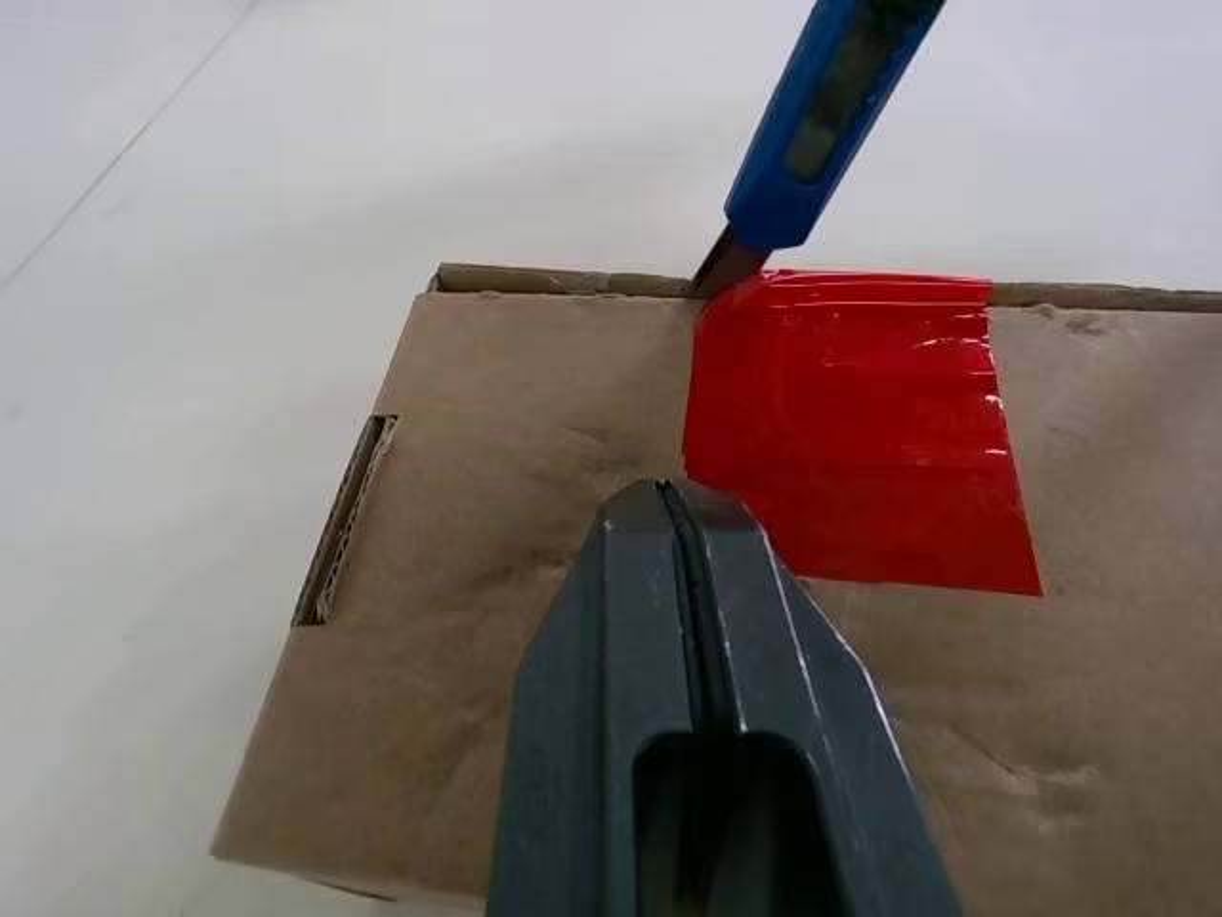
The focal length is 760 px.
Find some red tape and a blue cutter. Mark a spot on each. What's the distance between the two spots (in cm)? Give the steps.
Red tape: pixel (856, 423), depth ≈ 11.5 cm
Blue cutter: pixel (827, 121), depth ≈ 10.0 cm
Gap in the image plane ≈ 4.1 cm
Depth gap = 11.5 − 10.0 = 1.5 cm
Straight-line distance = √(gap in the image plane² + depth gap²) = √(4.1² + 1.5²) = 4.4 cm
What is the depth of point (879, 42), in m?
0.092
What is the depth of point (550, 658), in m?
0.064
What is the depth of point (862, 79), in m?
0.096
